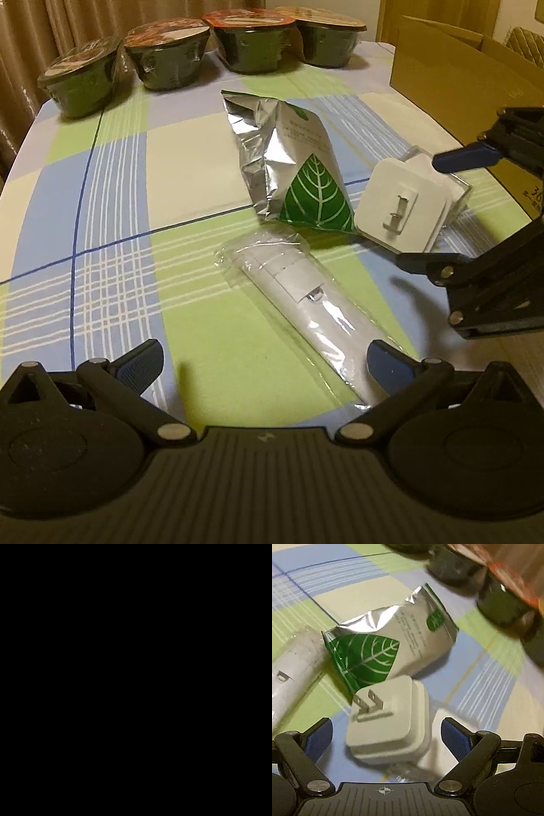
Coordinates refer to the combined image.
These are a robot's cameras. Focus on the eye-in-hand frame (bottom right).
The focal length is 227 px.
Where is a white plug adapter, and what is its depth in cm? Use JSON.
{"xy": [389, 724], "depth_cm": 12.5}
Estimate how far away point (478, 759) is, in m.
0.070
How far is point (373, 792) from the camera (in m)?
0.055
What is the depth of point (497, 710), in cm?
22.8
